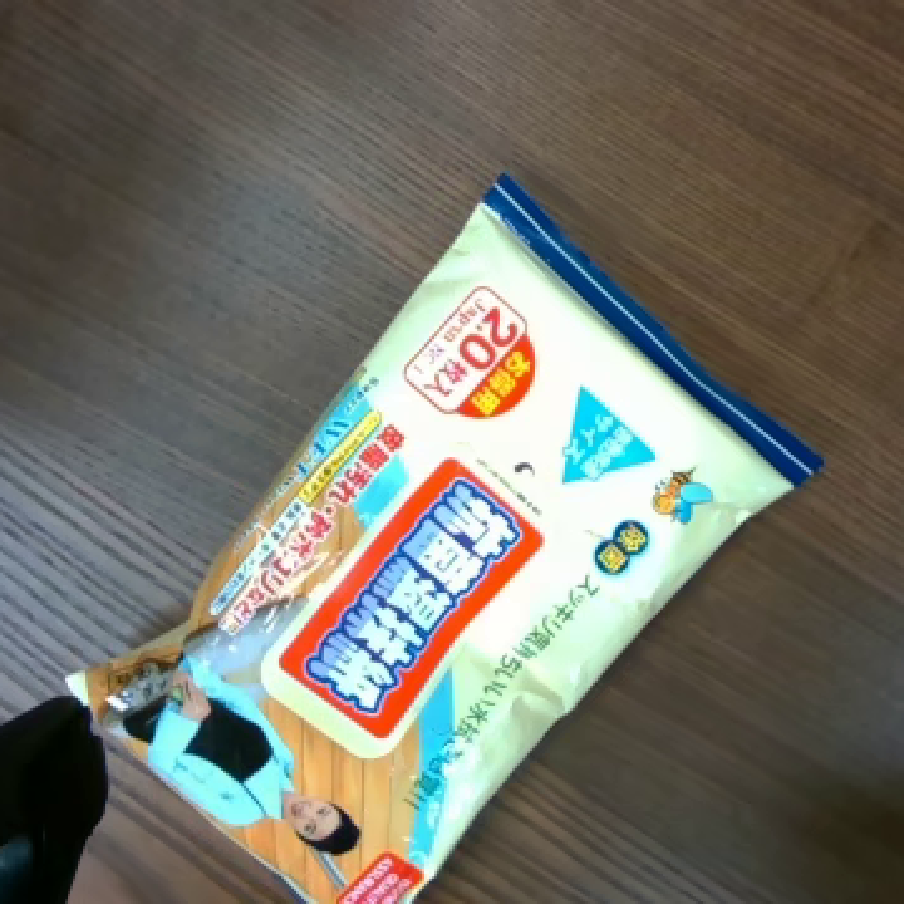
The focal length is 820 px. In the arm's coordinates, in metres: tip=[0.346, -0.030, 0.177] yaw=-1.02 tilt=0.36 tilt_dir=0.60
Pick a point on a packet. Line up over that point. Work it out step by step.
Packet: pixel (528, 468)
Where the gripper would land: (513, 511)
Gap right in the picture ≈ 0.005 m
Gap up in the picture ≈ 0.013 m
Picture right, in the arm's axes = (cos(yaw), sin(yaw)) = (cos(-1.02), sin(-1.02)) = (0.523, -0.852)
Picture up, in the arm's axes = (-sin(yaw), cos(yaw)) = (0.852, 0.523)
Move = gap right × picture right + gap up × picture up = 0.005 × (0.523, -0.852) + 0.013 × (0.852, 0.523) = (0.014, 0.003) m
New position = tip + move = (0.346, -0.030) + (0.014, 0.003) = (0.360, -0.027) m
Distance to move = √(0.014² + 0.003²) = 0.014 m
Lined up to begin with (within 0.02 m)? 0.014 < 0.02, so yes
